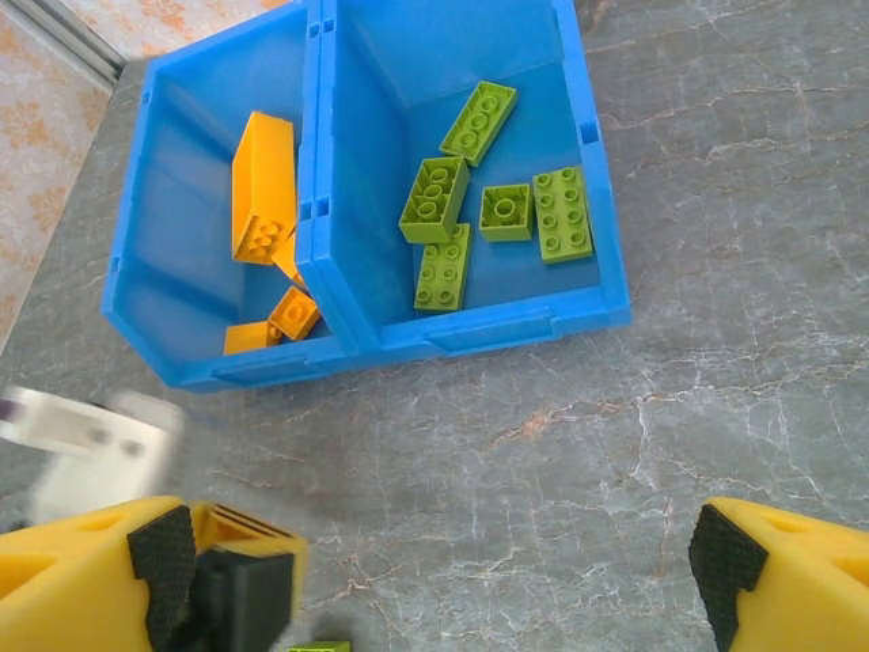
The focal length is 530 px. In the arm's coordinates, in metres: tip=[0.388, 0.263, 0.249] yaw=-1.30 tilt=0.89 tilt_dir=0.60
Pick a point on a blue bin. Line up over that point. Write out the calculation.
Blue bin: at (402, 64)
Spot straight below the gripper: (594, 525)
Offset right in the picture ~ -0.101 m
Offset up in the picture ~ 0.324 m
Picture right, in the arm's axes = (cos(yaw), sin(yaw)) = (cos(-1.30), sin(-1.30)) = (0.267, -0.964)
Picture up, in the arm's axes = (-sin(yaw), cos(yaw)) = (0.964, 0.267)
Move = offset right * picture right + offset up * picture up = -0.101 * (0.267, -0.964) + 0.324 * (0.964, 0.267) = (0.285, 0.184) m
Goal = tip + move = (0.388, 0.263) + (0.285, 0.184) = (0.673, 0.447) m
Distance to move = sqrt(0.285**2 + 0.184**2) = 0.339 m
Lined up already (within 0.02 m)? 0.339 >= 0.02, so no
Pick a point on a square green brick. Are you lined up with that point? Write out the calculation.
Square green brick: at (505, 211)
Spot straight below the gripper: (594, 525)
Offset right in the picture ~ -0.036 m
Offset up in the picture ~ 0.199 m
Picture right, in the arm's axes = (cos(yaw), sin(yaw)) = (cos(-1.30), sin(-1.30)) = (0.267, -0.964)
Picture up, in the arm's axes = (-sin(yaw), cos(yaw)) = (0.964, 0.267)
Move = offset right * picture right + offset up * picture up = -0.036 * (0.267, -0.964) + 0.199 * (0.964, 0.267) = (0.182, 0.088) m
Goal = tip + move = (0.388, 0.263) + (0.182, 0.088) = (0.570, 0.351) m
Distance to move = sqrt(0.182**2 + 0.088**2) = 0.202 m
Lined up (within 0.02 m)? 0.202 >= 0.02, so no
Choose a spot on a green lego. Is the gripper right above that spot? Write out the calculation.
Green lego: at (471, 135)
Spot straight below the gripper: (594, 525)
Offset right in the picture ~ -0.058 m
Offset up in the picture ~ 0.268 m
Picture right, in the arm's axes = (cos(yaw), sin(yaw)) = (cos(-1.30), sin(-1.30)) = (0.267, -0.964)
Picture up, in the arm's axes = (-sin(yaw), cos(yaw)) = (0.964, 0.267)
Move = offset right * picture right + offset up * picture up = -0.058 * (0.267, -0.964) + 0.268 * (0.964, 0.267) = (0.243, 0.127) m
Goal = tip + move = (0.388, 0.263) + (0.243, 0.127) = (0.631, 0.390) m
Distance to move = sqrt(0.243**2 + 0.127**2) = 0.274 m
Lined up (within 0.02 m)? 0.274 >= 0.02, so no
